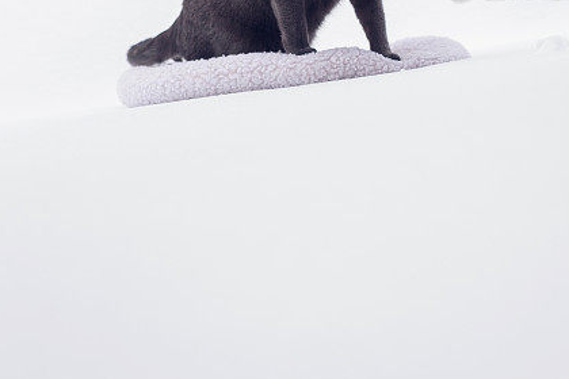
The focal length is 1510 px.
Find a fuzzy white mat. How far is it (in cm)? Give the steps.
Position in the image: (275, 71)
Edge pixels: (118, 90), (465, 49)
Span in pixels = sqrt((465 - 118)^2 + (90 - 49)^2) = 349 px
Real span: about 49.0 cm
Distance = focal length * real span / span in pixels = 1510 * 49.0 / 349 = 212.0 cm
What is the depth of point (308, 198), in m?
1.865
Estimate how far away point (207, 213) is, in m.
1.875
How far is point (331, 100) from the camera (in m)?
1.964
